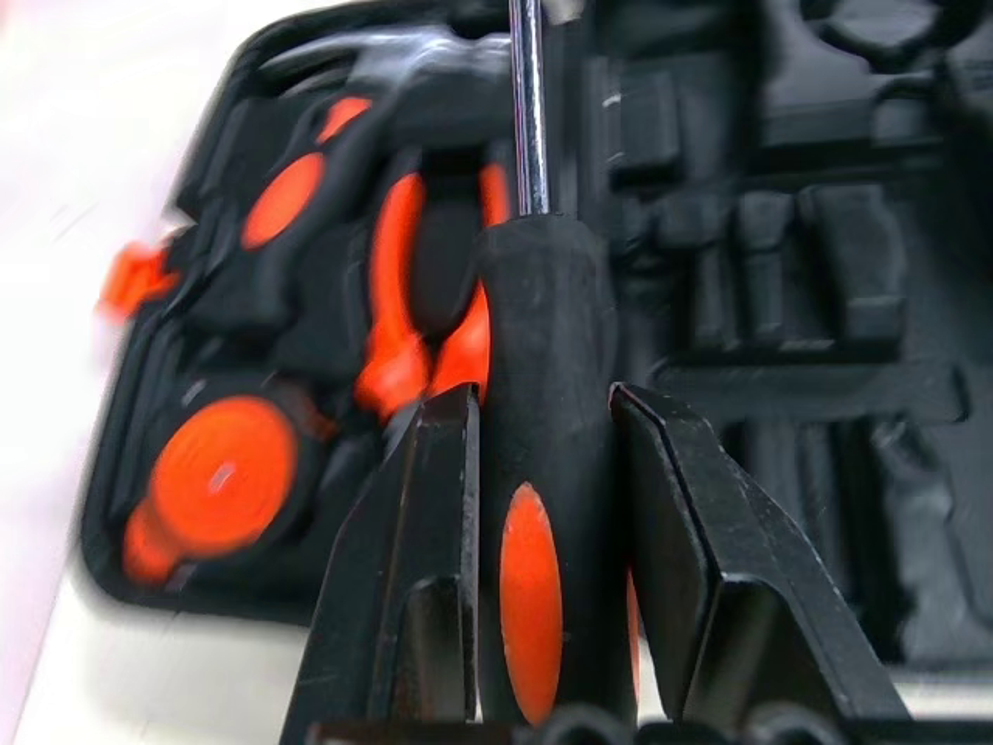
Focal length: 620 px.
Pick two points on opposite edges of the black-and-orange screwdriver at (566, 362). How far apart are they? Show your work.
Real span ≈ 1.9 cm
Edges: (489, 362), (613, 362)
Apparent span = 613 − 489 = 124 px
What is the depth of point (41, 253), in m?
0.26
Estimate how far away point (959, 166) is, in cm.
18.0
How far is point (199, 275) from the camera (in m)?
0.20
